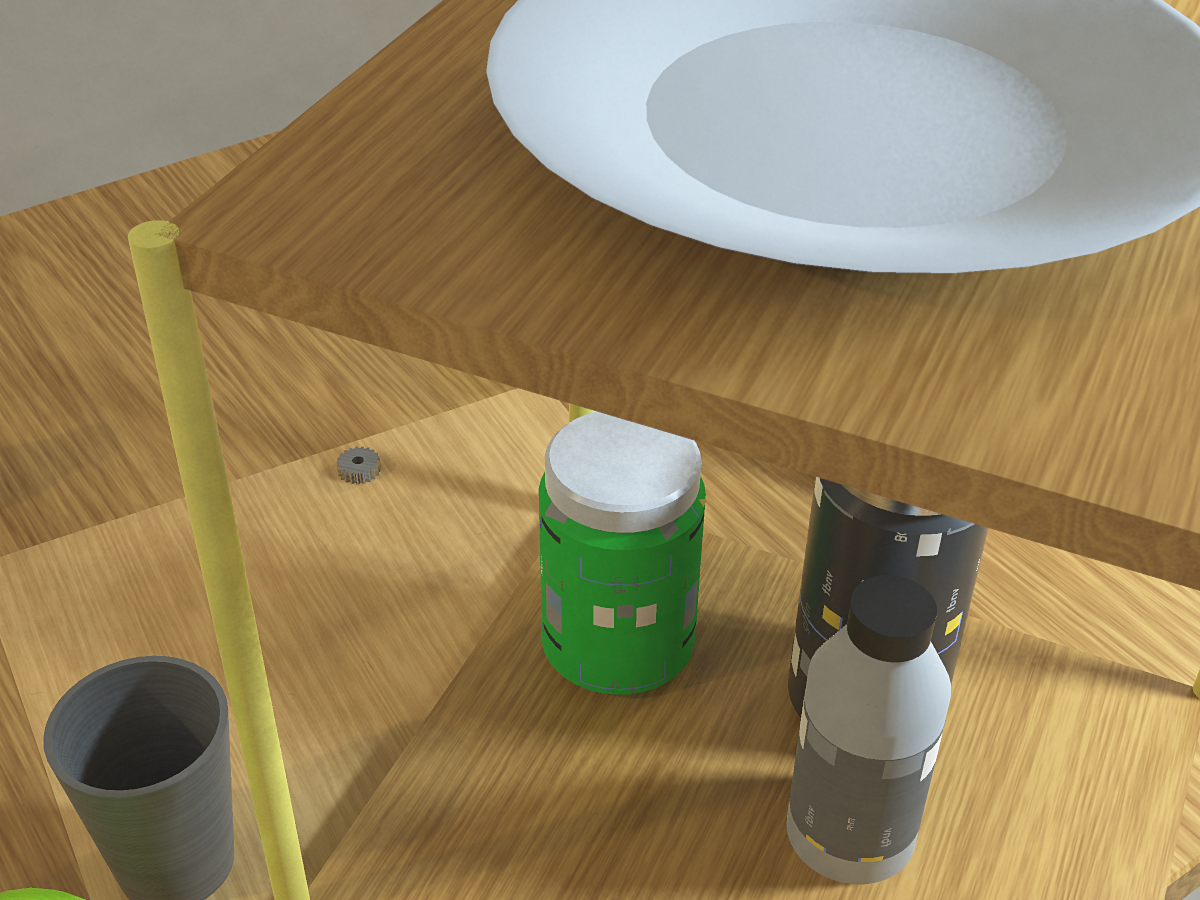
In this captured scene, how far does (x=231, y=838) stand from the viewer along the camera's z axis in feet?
2.05

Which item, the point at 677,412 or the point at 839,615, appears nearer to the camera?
the point at 677,412

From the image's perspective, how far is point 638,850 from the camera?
624 millimetres

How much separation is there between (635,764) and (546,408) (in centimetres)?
25.9

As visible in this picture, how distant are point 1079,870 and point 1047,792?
3.8 centimetres

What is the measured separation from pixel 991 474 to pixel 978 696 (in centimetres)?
37.6

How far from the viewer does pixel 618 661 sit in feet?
2.18

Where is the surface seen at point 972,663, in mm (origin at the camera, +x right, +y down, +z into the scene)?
(167, 96, 701)

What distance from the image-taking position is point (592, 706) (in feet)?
2.23

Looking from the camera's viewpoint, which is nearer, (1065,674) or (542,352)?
(542,352)

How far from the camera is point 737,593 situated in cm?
73.3

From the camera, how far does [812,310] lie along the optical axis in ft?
1.24

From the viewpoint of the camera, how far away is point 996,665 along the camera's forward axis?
0.70 meters

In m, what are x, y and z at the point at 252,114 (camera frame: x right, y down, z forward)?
(-0.662, -0.639, 2.976)

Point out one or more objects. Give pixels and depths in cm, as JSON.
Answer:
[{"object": "plate", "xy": [865, 122], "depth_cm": 44.2}, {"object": "bottle", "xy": [869, 735], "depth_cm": 55.5}]

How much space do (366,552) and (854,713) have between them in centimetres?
30.3

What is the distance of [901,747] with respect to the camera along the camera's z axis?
21.99 inches

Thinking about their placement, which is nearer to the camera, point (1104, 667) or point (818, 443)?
point (818, 443)
